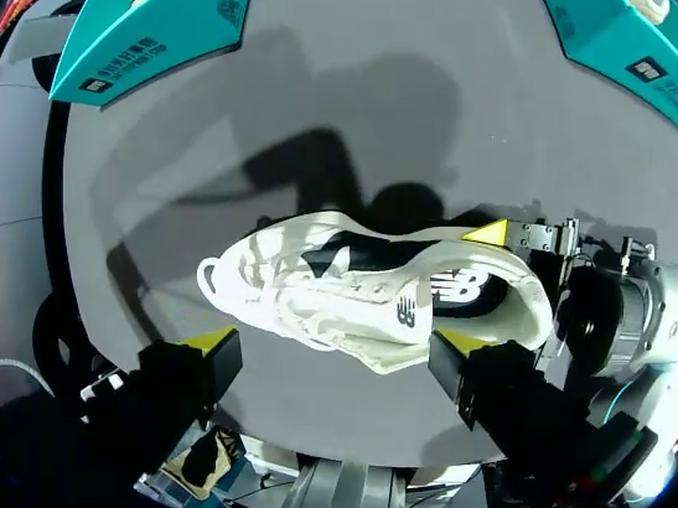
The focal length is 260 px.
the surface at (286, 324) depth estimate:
20.0cm
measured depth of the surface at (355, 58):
21.0cm
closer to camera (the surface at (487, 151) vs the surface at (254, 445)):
the surface at (487, 151)
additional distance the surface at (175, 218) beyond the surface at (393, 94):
8.3cm
